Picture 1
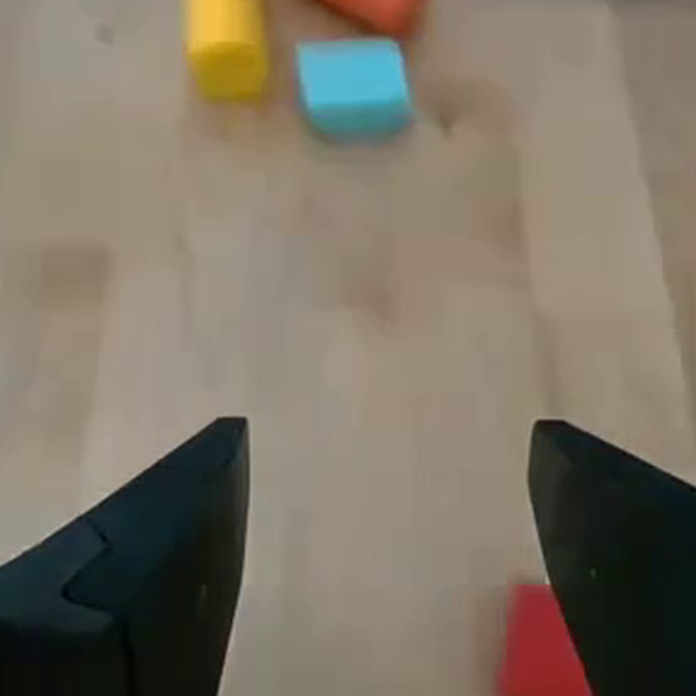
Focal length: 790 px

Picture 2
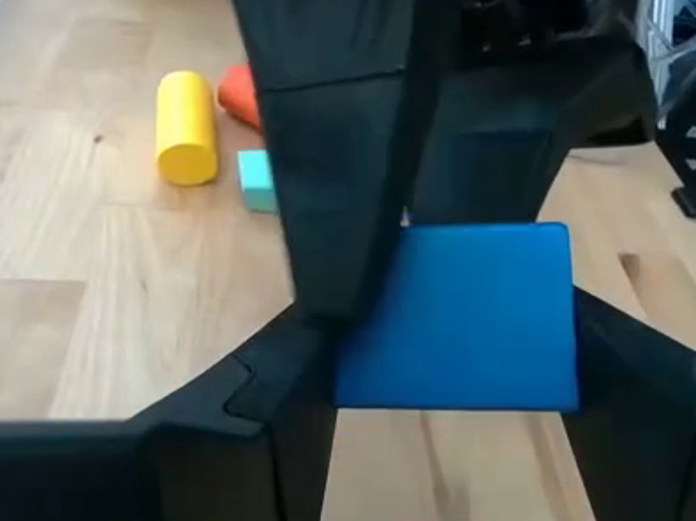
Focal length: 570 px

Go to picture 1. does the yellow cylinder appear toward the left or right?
Left

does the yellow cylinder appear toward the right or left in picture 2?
Left

